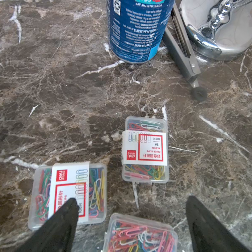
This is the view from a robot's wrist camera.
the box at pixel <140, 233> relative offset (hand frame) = Right 1 centimeter, down 6 centimeters, forward 2 centimeters
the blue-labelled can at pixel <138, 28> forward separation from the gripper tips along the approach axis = 14 centimeters
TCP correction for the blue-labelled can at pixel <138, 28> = Right 1 centimeter, up 11 centimeters
